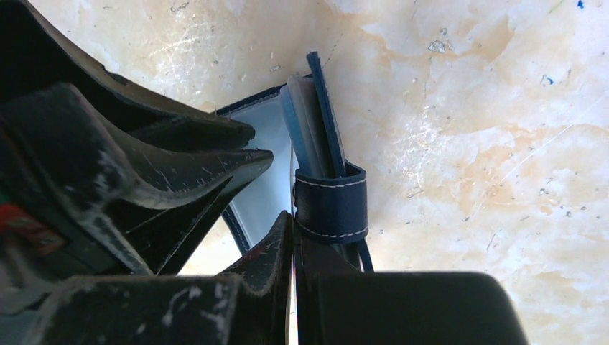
[request] Along the viewing direction, how far away is the surface at (538, 69)?
[reply] 0.155 m, roughly.
[request] Determine whether the surface at (276, 143) or the surface at (34, 119) is closer to the camera.
[reply] It looks like the surface at (34, 119) is nearer.
[request] How far back from the lens is the surface at (238, 88)?
[reply] Its depth is about 0.181 m.
[request] Measure the straight-line distance from the surface at (276, 143) to the surface at (238, 88).
[reply] approx 0.041 m
[request] If I'm looking through this camera, how far away is the surface at (439, 215)?
[reply] Roughly 0.188 m from the viewpoint.
[request] The surface at (554, 289) or the surface at (138, 289): which one is nearer the camera?
[reply] The surface at (138, 289) is closest.
[request] What's the 3D distance the surface at (34, 119) to the surface at (439, 215)?
[reply] Approximately 0.190 m.
